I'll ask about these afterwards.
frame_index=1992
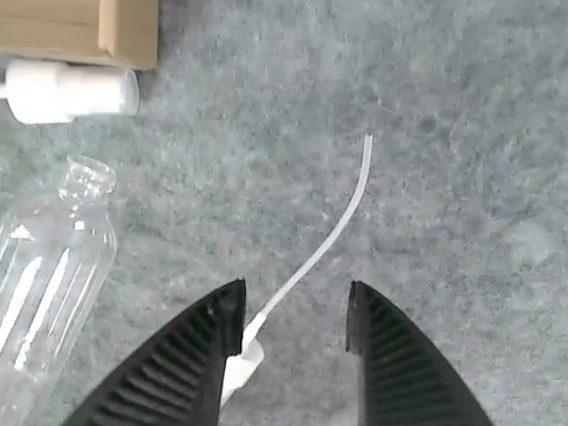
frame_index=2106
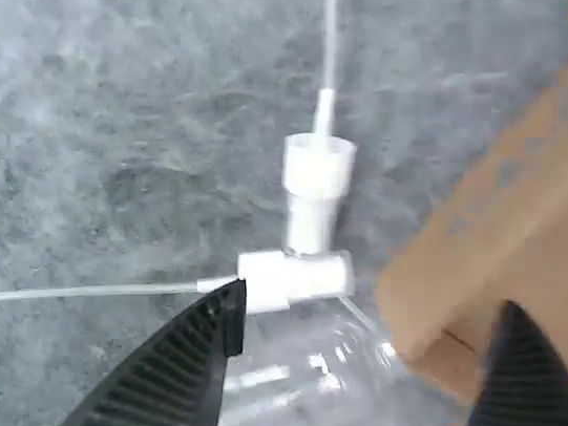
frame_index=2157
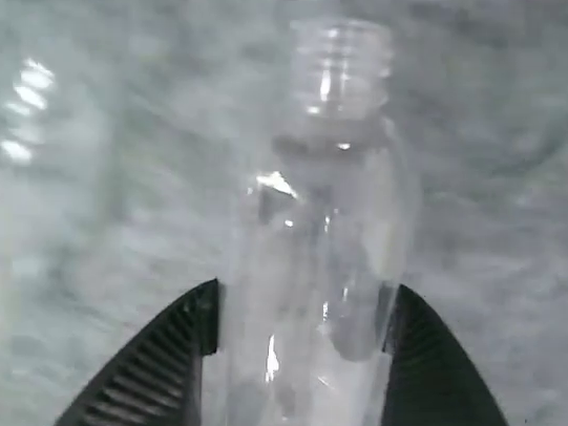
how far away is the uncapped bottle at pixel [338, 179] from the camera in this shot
0.115 m
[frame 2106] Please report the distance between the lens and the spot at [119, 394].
0.088 m
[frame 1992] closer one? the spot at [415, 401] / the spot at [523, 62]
the spot at [415, 401]
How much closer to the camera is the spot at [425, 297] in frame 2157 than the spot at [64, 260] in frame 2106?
0.047 m
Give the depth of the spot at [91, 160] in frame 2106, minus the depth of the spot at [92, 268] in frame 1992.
-0.036 m
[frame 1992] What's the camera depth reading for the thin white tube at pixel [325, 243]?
0.206 m
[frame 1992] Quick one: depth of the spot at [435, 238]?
0.206 m
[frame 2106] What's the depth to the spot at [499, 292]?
0.193 m
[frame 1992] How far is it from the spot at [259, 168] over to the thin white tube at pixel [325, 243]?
0.043 m
